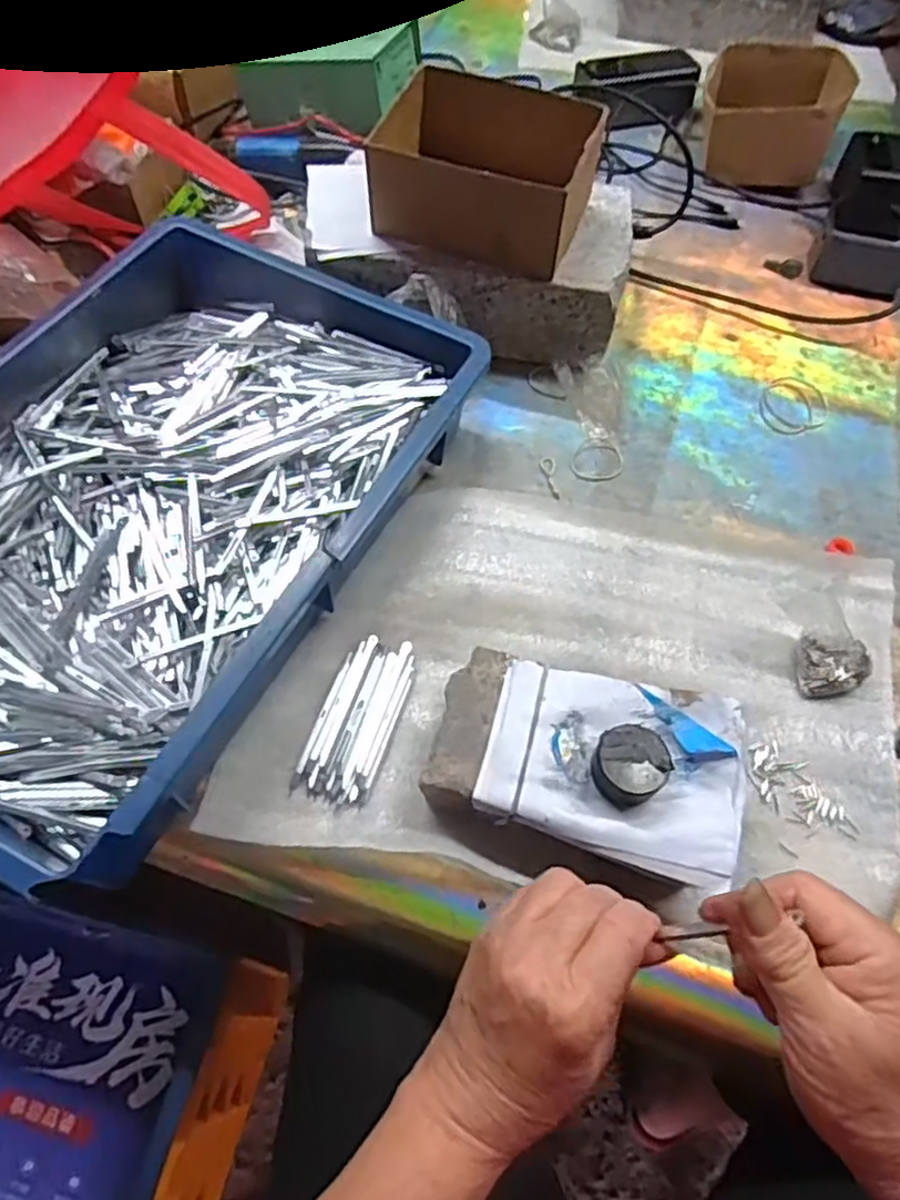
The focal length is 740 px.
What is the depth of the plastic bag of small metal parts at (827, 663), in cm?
47.7
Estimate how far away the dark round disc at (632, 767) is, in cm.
40.0
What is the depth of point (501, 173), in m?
0.53
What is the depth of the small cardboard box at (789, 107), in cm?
75.4
